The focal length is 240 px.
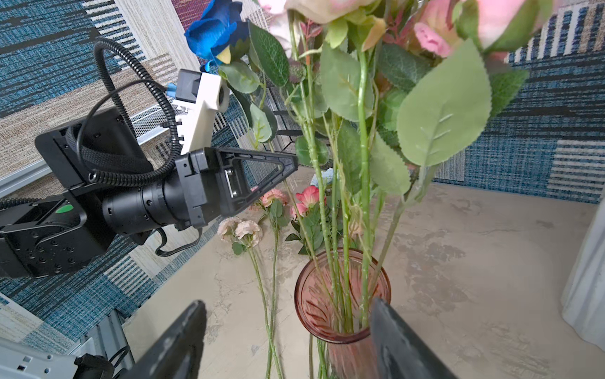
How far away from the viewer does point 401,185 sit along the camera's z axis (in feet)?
0.624

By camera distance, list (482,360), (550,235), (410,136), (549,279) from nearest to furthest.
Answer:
1. (410,136)
2. (482,360)
3. (549,279)
4. (550,235)

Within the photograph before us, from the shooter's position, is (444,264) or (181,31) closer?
(444,264)

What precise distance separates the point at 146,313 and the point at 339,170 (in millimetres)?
680

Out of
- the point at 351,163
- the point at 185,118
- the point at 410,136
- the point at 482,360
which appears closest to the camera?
the point at 410,136

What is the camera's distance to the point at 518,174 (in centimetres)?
53.8

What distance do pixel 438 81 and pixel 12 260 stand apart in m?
0.387

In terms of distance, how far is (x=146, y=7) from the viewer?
0.596m

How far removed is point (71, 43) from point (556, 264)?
3.409 ft

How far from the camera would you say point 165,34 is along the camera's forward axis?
0.640 m

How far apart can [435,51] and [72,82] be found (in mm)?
739

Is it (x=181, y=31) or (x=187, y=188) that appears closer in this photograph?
(x=187, y=188)

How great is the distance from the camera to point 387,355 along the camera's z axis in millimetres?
86

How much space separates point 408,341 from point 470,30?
5.72 inches

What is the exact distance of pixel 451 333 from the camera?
0.387m

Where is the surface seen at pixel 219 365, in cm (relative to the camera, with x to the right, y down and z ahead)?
(-16.0, 31.2, 45.6)

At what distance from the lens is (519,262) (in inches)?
17.10

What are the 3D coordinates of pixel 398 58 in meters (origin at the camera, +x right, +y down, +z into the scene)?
(0.065, -0.084, 0.165)

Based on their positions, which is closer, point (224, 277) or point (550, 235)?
point (550, 235)

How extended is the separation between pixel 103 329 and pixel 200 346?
780 millimetres

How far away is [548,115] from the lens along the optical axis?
1.501 ft

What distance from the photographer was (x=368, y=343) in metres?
0.263

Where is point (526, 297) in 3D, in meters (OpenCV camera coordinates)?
(0.344, 0.154, 0.394)
